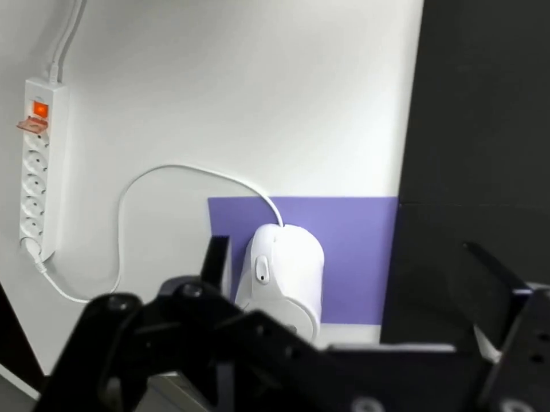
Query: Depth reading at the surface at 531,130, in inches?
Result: 23.4 inches
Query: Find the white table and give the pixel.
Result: 296,115
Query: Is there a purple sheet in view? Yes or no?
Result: yes
